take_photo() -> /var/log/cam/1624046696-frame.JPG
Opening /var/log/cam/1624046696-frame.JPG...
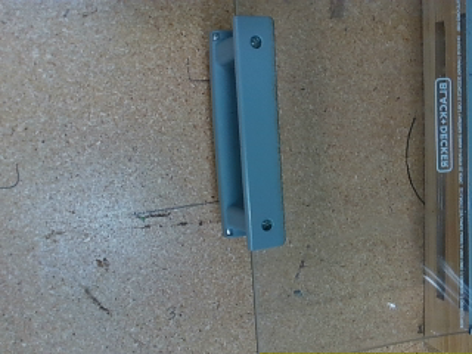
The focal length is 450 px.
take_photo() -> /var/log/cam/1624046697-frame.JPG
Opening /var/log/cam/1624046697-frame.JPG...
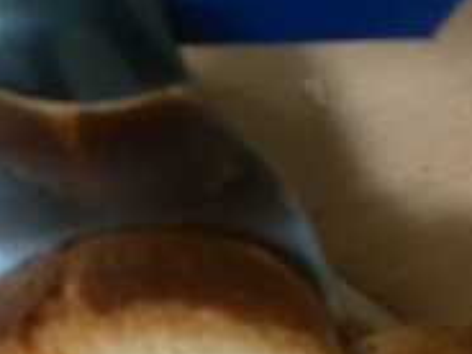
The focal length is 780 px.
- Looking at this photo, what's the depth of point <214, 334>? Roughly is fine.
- I'd say 66 millimeters.
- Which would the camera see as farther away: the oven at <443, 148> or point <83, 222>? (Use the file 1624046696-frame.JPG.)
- The oven at <443, 148> sits farther back.
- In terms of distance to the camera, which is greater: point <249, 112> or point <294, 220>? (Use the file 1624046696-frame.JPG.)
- I'd go with point <294, 220>.
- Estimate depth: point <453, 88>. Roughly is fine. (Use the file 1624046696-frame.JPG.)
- Around 328 millimeters.
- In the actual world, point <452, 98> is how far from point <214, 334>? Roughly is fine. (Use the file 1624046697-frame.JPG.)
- It's about 52 millimeters.
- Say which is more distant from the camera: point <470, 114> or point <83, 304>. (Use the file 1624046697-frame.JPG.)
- I'd go with point <470, 114>.
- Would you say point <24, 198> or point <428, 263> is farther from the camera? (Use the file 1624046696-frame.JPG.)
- My answer is point <428, 263>.
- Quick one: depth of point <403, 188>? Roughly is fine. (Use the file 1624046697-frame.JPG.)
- Estimated at 105 millimeters.
